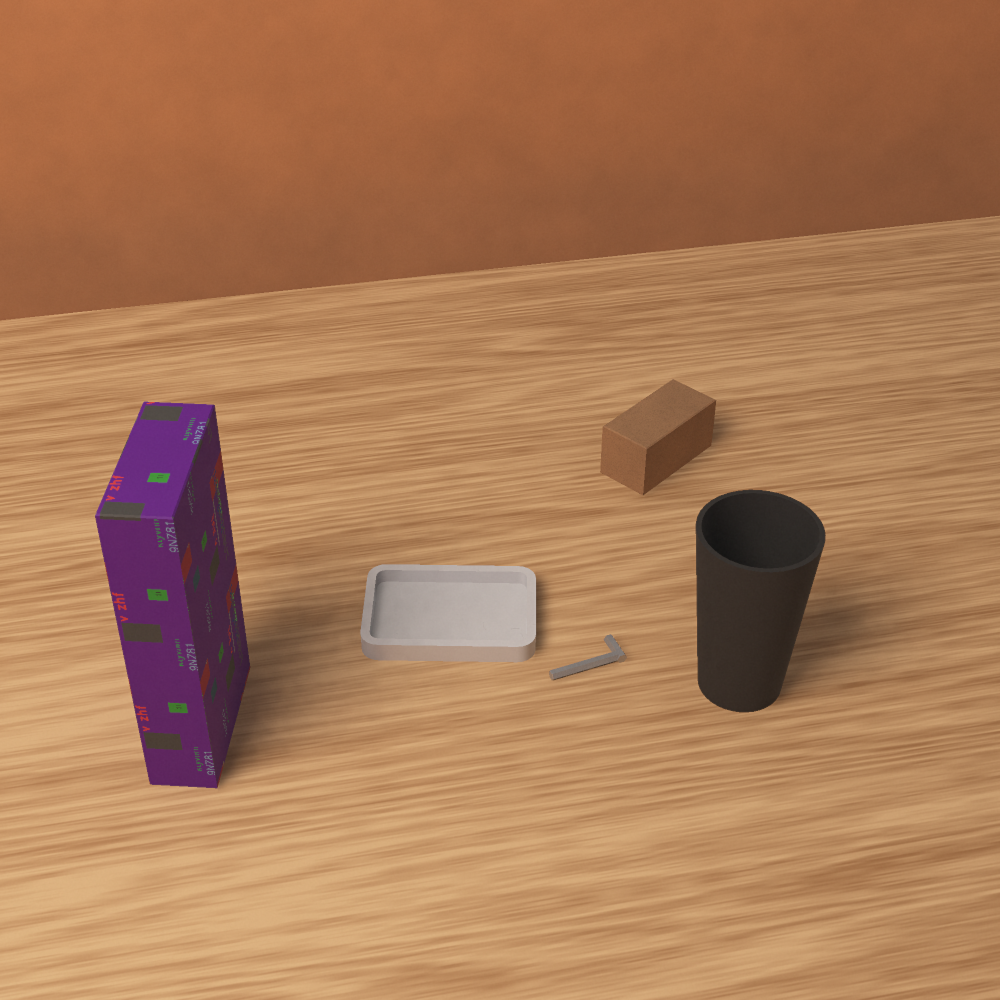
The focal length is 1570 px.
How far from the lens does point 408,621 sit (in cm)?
93.3

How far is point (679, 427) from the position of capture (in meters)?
1.028

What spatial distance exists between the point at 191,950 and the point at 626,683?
0.285 metres

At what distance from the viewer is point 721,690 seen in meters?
0.873

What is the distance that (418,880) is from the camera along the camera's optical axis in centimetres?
78.9

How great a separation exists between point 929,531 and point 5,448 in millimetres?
618

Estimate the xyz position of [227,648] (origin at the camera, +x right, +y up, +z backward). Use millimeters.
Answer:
(-146, -80, -844)

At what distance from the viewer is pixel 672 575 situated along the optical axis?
3.184 ft

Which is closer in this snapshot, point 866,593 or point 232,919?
point 232,919

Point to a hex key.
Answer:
[591, 662]

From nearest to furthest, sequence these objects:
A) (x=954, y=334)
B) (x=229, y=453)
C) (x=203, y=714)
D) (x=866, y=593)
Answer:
(x=203, y=714), (x=866, y=593), (x=229, y=453), (x=954, y=334)

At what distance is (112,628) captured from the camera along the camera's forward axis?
3.058 ft

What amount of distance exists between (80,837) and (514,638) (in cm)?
26.8

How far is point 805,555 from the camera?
84.8 centimetres

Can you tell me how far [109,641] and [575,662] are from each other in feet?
0.899

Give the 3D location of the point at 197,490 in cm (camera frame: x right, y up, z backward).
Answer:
(-14.7, 0.5, -76.2)

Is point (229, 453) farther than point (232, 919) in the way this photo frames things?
Yes

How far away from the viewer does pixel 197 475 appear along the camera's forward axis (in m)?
0.761
